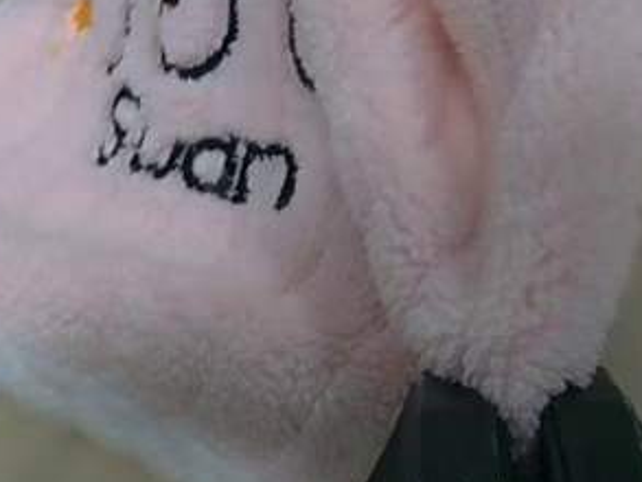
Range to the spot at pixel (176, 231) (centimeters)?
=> 13.1 cm.
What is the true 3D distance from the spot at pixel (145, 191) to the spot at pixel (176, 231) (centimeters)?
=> 1.1 cm.
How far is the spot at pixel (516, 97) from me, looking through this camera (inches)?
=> 3.4 in.
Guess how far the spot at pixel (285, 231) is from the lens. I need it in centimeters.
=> 11.8 cm.
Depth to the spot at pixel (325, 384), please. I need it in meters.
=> 0.103 m.
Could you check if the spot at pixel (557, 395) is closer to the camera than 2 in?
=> No.
